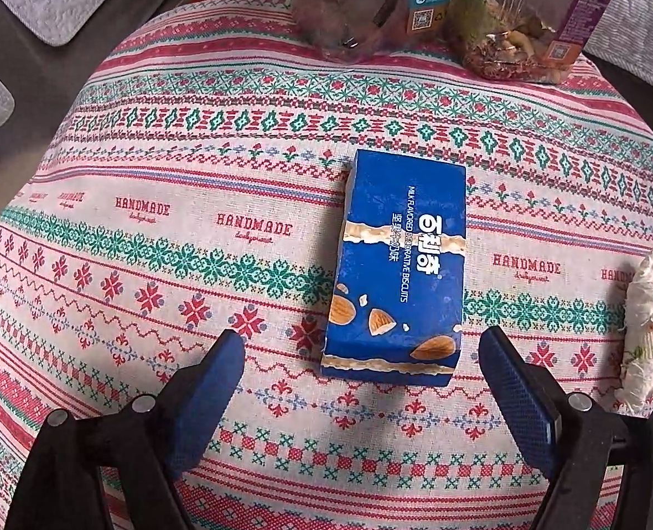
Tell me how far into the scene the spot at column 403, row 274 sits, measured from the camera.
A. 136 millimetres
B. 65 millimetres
A. 136 millimetres

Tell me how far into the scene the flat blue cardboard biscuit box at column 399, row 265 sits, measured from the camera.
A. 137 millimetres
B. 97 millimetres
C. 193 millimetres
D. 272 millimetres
A. 137 millimetres

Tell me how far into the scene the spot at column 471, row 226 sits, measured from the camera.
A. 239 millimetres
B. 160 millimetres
B. 160 millimetres

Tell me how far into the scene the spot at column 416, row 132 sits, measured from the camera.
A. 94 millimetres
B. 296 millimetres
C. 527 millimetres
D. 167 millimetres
D. 167 millimetres

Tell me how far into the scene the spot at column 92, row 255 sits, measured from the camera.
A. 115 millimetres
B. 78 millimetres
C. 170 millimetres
C. 170 millimetres

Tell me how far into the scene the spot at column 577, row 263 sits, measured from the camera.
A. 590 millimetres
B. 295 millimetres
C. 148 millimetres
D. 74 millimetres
C. 148 millimetres

